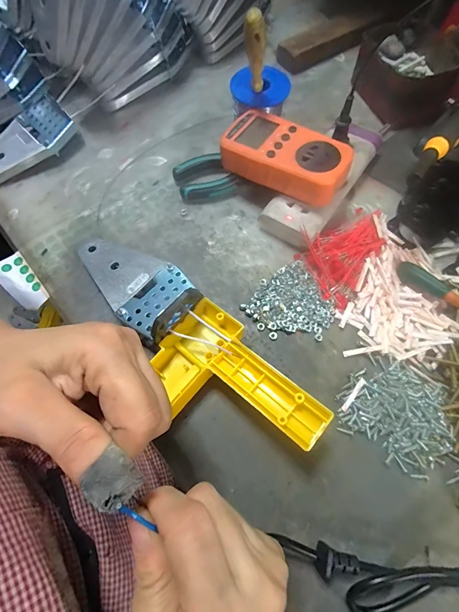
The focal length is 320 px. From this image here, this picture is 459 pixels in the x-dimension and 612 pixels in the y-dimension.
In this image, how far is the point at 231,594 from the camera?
12.1cm

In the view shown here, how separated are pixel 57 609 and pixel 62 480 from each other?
125mm

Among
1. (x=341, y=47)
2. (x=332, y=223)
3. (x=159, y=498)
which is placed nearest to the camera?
(x=159, y=498)

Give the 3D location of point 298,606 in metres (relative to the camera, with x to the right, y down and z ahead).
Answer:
(0.049, 0.213, 0.225)

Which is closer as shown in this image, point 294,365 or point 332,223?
point 294,365

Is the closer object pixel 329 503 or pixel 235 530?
pixel 235 530

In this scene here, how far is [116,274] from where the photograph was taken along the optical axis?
0.999ft

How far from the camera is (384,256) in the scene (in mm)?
317

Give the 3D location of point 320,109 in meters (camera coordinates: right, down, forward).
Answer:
(0.119, -0.259, 0.417)

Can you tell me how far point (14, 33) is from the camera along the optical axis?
365mm

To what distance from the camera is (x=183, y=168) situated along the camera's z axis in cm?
36.4

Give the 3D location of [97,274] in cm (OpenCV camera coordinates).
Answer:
(-12.9, -3.0, 30.9)

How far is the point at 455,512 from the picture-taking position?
0.794 ft

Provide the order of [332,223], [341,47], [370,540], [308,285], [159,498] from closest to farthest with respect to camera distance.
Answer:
[159,498]
[370,540]
[308,285]
[332,223]
[341,47]

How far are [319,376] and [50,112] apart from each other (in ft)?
1.406

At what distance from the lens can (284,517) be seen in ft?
0.800

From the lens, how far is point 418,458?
0.255 m

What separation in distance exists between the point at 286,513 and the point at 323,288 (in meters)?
0.196

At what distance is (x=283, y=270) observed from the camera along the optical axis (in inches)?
12.81

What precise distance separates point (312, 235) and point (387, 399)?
0.543 feet

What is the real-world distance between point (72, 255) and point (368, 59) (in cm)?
44.5

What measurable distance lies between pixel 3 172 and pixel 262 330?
34.4cm

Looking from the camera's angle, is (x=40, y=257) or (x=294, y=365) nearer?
(x=294, y=365)
